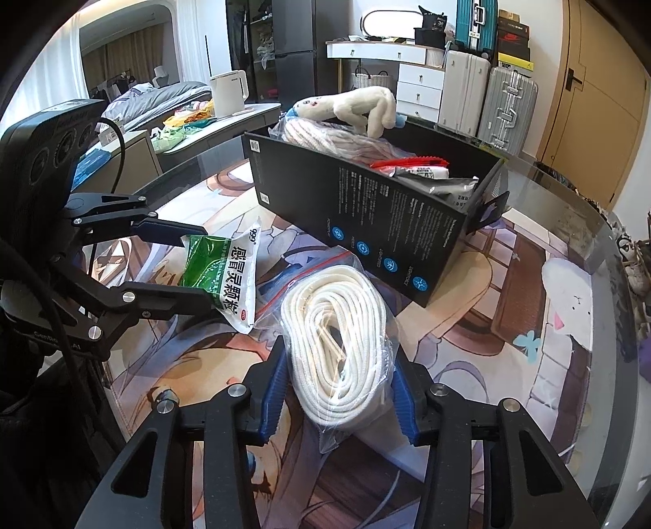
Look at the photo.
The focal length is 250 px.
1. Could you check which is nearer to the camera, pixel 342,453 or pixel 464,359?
Pixel 342,453.
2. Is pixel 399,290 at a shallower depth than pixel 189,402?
Nope.
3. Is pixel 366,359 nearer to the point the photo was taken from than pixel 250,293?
Yep.
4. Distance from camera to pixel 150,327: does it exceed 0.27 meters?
Nope.
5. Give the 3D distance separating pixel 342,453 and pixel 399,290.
About 0.104 meters.
